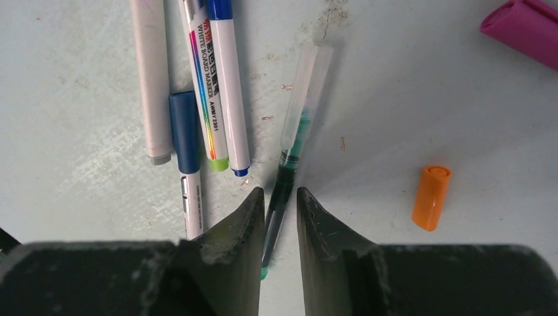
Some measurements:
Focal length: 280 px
If arms enter from the left and right edges of the photo and the nearer arm always does the grasp, should the left arm take the pink cap near [522, 24]? no
In a photo editor, should I drag the pen near [314, 59] left or right to bring it horizontally closer to the pink cap near [522, 24]? right
